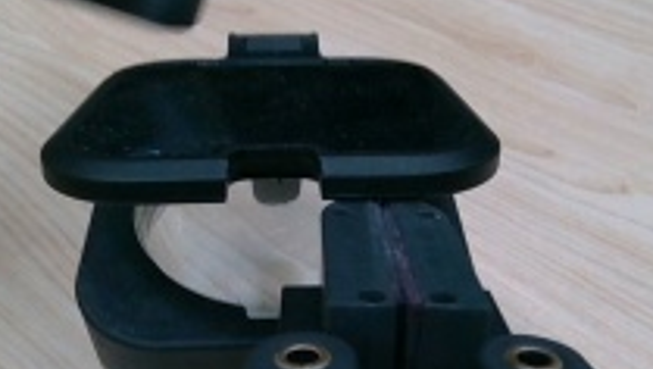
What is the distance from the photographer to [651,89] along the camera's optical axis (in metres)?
0.322

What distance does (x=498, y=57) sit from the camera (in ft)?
1.112

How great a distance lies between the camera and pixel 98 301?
0.381 ft

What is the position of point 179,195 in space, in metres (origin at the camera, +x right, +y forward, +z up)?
(-0.022, 0.102, -0.002)

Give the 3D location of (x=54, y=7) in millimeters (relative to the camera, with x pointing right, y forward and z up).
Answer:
(-145, 365, 93)

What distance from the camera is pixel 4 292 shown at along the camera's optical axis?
22.0 cm

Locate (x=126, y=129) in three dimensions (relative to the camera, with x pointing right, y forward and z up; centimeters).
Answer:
(-3.4, 11.6, 0.9)

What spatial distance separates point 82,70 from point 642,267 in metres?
0.255

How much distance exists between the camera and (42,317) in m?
0.213

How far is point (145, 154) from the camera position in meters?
0.104

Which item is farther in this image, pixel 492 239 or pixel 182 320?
pixel 492 239

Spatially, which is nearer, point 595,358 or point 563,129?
point 595,358

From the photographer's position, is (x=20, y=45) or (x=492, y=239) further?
(x=20, y=45)

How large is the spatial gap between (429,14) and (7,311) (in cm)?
25.7

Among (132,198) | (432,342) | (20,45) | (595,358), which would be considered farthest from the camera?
(20,45)

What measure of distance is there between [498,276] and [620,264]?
0.147 feet

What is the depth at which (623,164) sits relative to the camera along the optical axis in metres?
0.279

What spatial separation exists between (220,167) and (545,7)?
322 millimetres

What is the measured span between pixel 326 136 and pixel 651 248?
0.581 ft

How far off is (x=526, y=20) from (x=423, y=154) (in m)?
0.290

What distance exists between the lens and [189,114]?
0.126 m

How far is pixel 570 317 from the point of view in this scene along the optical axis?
8.63 inches

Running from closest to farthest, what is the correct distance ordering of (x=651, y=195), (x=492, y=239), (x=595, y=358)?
(x=595, y=358), (x=492, y=239), (x=651, y=195)
